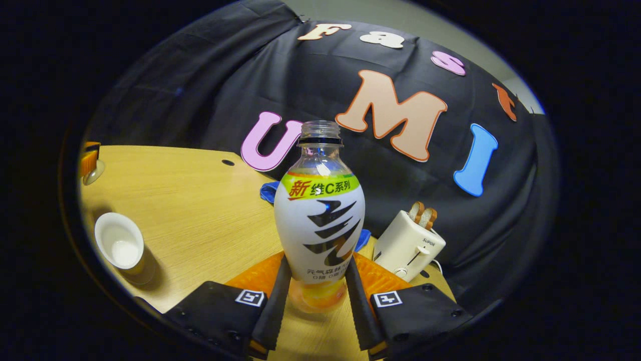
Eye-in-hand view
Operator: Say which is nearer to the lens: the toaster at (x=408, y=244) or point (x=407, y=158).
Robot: The toaster at (x=408, y=244).
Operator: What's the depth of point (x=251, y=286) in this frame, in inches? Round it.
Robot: 3 in.
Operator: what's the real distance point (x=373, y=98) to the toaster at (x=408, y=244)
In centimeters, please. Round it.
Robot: 61 cm.
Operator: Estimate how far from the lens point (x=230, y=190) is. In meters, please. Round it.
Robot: 0.46 m.
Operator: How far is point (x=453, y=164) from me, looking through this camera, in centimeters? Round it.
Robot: 45 cm.
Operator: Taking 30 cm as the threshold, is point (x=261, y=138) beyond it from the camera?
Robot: Yes.
